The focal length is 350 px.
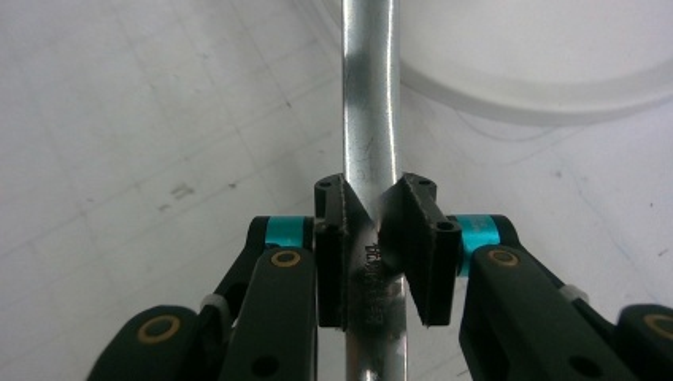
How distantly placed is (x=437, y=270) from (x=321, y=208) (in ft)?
0.105

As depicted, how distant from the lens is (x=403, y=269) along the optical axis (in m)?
0.090

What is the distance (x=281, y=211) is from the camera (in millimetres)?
137

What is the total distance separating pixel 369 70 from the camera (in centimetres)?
9.7

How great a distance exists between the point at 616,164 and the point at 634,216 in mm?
21

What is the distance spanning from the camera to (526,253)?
74 mm

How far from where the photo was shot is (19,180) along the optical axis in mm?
143

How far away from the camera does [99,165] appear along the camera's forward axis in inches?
5.61

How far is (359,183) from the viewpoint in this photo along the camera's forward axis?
0.096 metres

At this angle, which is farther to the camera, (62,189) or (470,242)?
(62,189)

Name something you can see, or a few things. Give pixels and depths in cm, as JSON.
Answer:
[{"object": "handle", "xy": [369, 119], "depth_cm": 9.7}]

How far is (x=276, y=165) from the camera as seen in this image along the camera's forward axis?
13.9 centimetres

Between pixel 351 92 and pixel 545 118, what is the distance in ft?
0.274

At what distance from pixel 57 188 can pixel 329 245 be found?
133 millimetres

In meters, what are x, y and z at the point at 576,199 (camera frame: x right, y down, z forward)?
(0.093, 0.004, 0.133)

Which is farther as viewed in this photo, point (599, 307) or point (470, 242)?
point (599, 307)

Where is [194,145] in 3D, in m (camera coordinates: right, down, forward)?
(-0.059, -0.018, 0.142)
